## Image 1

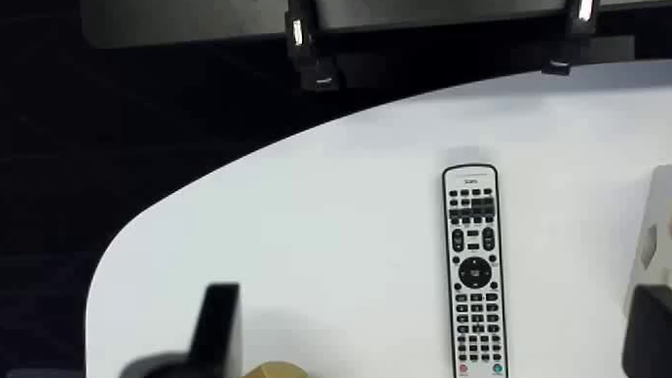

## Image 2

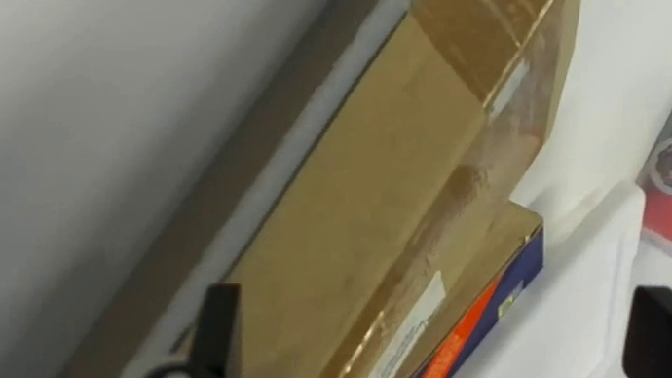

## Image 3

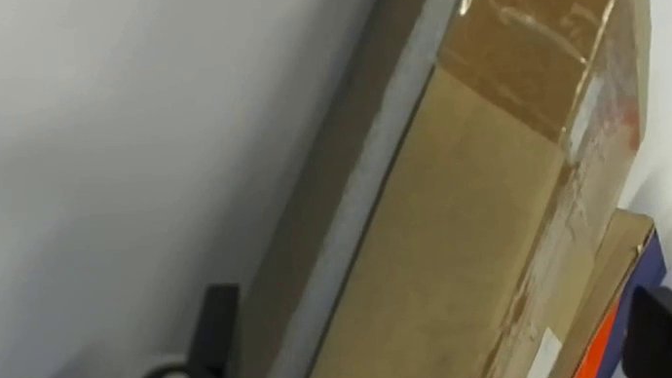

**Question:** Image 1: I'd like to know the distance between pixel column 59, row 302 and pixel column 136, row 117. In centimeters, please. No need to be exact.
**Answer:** Roughly 47 cm.

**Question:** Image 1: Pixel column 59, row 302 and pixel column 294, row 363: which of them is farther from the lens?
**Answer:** Pixel column 59, row 302, it's more distant.

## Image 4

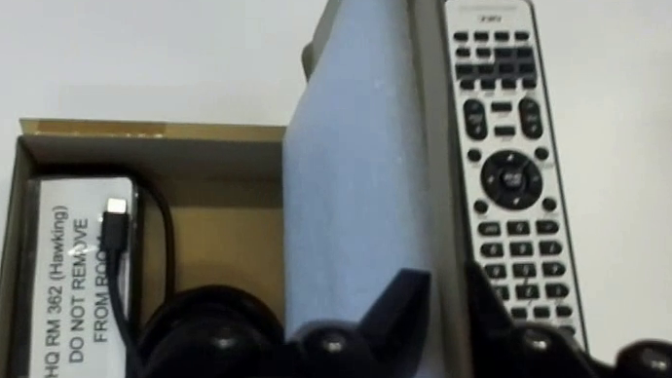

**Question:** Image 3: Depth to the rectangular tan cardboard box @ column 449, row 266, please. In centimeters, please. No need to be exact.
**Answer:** Depth: 17 cm.

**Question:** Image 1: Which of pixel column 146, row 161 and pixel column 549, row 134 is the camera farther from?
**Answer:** The farther one is pixel column 146, row 161.

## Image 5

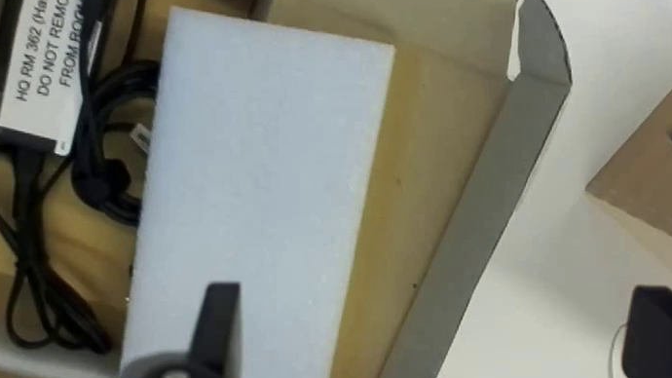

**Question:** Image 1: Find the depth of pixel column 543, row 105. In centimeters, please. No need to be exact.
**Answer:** About 69 cm from the camera.

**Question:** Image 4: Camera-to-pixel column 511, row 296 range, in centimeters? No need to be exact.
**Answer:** That's 33 cm.

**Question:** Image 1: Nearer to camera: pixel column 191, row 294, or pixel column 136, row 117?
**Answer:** Pixel column 191, row 294 is the nearer one.

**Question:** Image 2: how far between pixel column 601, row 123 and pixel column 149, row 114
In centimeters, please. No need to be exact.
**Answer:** They're about 39 cm apart.

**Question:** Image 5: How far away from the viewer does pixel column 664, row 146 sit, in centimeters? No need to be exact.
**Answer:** 44 cm, roughly.

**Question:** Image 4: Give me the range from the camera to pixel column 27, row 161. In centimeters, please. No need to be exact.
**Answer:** Somewhere near 30 cm.

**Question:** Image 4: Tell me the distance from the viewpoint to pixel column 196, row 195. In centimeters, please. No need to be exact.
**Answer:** Roughly 34 cm.

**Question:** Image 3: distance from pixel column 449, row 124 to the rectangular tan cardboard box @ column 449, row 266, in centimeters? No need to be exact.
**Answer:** The distance is about 3 cm.

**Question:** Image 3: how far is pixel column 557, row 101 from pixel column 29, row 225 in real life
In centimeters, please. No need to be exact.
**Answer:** It's about 13 cm.

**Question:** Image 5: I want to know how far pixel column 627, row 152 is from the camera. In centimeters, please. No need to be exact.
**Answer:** Looks like 46 cm.

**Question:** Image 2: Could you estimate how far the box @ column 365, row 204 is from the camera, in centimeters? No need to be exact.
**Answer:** Roughly 21 cm.

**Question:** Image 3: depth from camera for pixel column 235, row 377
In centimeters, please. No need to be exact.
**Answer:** 14 cm.

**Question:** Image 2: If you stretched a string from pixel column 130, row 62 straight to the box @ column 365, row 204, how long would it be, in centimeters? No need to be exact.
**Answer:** Close to 8 cm.

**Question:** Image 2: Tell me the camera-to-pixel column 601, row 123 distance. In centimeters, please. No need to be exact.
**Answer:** Roughly 53 cm.

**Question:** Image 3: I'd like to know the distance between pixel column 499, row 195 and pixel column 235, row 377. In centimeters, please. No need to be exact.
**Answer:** It comes to 8 cm.

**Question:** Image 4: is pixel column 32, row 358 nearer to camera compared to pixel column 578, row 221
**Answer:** yes

